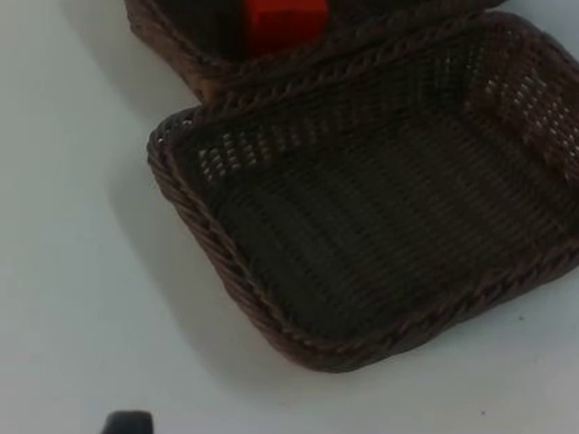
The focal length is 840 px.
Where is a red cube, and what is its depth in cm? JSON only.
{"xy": [285, 3], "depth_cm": 57.1}
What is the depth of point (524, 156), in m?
0.570
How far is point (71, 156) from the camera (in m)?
0.571
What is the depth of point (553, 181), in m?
0.557
